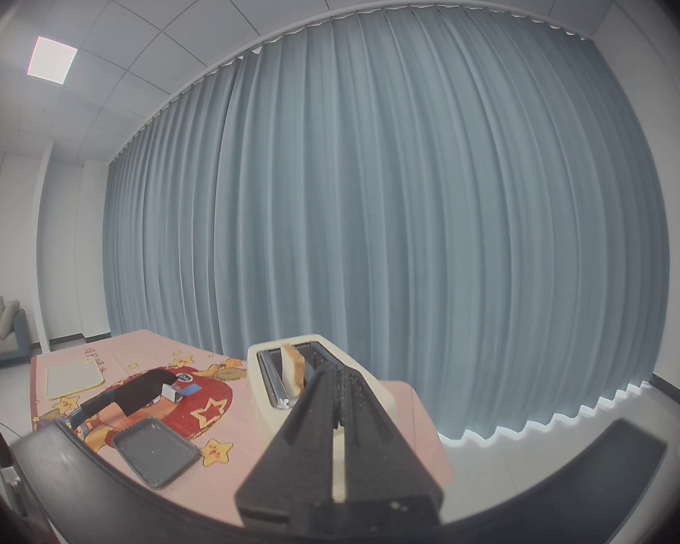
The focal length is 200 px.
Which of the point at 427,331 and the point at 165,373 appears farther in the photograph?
the point at 427,331

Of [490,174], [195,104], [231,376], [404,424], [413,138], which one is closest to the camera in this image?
[404,424]

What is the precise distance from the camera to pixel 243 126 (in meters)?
1.113

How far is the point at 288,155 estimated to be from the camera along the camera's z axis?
1.002 m

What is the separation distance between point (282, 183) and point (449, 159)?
84.0 centimetres

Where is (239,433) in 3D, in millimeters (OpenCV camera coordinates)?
(-171, 282, 277)

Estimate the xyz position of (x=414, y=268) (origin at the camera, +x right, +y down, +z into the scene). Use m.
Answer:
(0.336, -0.013, 0.894)

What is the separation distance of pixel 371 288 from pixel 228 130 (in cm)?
138.3

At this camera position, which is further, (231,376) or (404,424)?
(231,376)

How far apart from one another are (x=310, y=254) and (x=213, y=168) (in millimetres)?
945

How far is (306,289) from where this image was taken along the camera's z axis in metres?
0.997

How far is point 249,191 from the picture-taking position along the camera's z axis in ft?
3.573

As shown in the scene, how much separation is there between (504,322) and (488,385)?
1.131 ft

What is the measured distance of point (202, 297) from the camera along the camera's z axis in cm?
124.4

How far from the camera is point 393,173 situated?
0.859 meters

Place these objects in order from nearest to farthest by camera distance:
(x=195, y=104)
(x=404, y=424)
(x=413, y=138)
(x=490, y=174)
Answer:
1. (x=404, y=424)
2. (x=490, y=174)
3. (x=413, y=138)
4. (x=195, y=104)

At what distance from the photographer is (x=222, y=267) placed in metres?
1.149

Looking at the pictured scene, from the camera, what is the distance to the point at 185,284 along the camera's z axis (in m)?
1.320

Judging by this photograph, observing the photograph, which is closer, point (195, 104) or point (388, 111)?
point (388, 111)

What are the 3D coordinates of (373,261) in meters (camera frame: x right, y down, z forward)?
(0.149, -0.045, 0.917)

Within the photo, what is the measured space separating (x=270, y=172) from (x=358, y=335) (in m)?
0.967

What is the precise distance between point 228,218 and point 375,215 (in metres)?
0.888

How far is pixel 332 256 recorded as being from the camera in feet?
3.142
